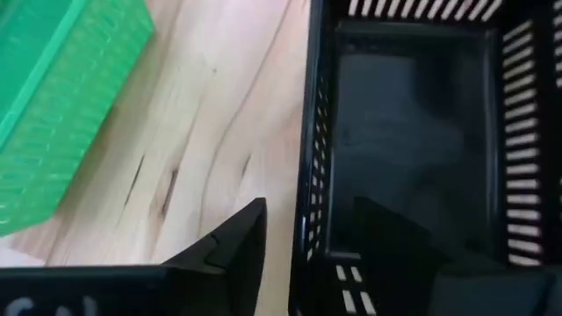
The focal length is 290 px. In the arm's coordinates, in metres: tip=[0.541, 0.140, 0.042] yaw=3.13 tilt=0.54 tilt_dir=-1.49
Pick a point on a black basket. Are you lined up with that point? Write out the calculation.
Black basket: at (430, 152)
Where the gripper would land: (307, 211)
Gap right in the image ≈ 0.066 m
Gap up in the image ≈ 0.031 m
Image right, in the arm's axes = (cos(yaw), sin(yaw)) = (cos(3.13), sin(3.13)) = (-1.000, 0.012)
Image up, in the arm's axes = (-sin(yaw), cos(yaw)) = (-0.012, -1.000)
Move = gap right × image right + gap up × image up = 0.066 × (-1.000, 0.012) + 0.031 × (-0.012, -1.000) = (-0.066, -0.030) m
New position = tip + move = (0.541, 0.140) + (-0.066, -0.030) = (0.475, 0.110) m
Length of the move = √((-0.066)² + (-0.030)²) = 0.072 m
Lined up (within 0.02 m)? 0.072 ≥ 0.02, so no
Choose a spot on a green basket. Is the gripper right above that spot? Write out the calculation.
Green basket: at (73, 40)
Where the gripper would land: (307, 211)
Gap right in the image ≈ -0.100 m
Gap up in the image ≈ 0.071 m
Image right, in the arm's axes = (cos(yaw), sin(yaw)) = (cos(3.13), sin(3.13)) = (-1.000, 0.012)
Image up, in the arm's axes = (-sin(yaw), cos(yaw)) = (-0.012, -1.000)
Move = gap right × image right + gap up × image up = -0.100 × (-1.000, 0.012) + 0.071 × (-0.012, -1.000) = (0.099, -0.072) m
New position = tip + move = (0.541, 0.140) + (0.099, -0.072) = (0.640, 0.068) m
Length of the move = √(0.099² + (-0.072)²) = 0.122 m
Lined up (within 0.02 m)? 0.122 ≥ 0.02, so no
